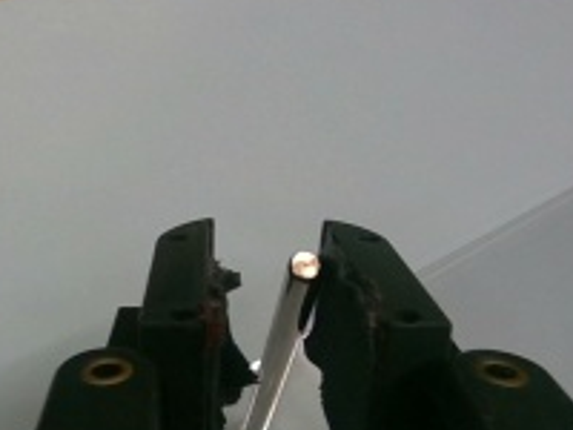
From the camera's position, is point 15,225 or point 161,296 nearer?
point 161,296

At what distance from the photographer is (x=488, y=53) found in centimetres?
28.0

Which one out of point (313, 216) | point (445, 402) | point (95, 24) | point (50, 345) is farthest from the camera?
point (95, 24)

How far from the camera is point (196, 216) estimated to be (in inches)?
7.56

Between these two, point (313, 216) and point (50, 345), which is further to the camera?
point (313, 216)

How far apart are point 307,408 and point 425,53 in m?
0.172

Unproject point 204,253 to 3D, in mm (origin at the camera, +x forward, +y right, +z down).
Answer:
(93, -13, 6)

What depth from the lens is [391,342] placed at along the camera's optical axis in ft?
0.248

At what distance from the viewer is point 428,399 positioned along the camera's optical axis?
0.077 meters

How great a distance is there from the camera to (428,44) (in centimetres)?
27.7

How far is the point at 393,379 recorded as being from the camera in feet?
0.251

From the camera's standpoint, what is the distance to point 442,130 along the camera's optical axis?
0.240m

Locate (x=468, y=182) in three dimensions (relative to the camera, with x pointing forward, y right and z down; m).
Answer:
(0.224, 0.061, -0.011)

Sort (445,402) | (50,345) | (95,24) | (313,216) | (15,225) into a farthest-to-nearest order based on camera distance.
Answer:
(95,24) → (313,216) → (15,225) → (50,345) → (445,402)

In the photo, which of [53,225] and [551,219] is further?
[551,219]

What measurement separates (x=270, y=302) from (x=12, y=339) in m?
0.071

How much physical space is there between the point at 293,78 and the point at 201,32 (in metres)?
0.044

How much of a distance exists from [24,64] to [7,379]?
12.8cm

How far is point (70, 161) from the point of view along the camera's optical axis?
0.198 meters

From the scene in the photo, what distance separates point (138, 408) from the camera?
0.063 meters

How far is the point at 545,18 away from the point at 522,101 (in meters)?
0.070

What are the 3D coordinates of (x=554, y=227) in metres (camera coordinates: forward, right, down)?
(0.216, 0.087, 0.005)

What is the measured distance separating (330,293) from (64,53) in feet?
0.608
